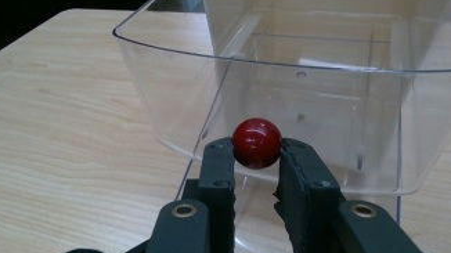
The red ball knob is at a depth of 10 cm.
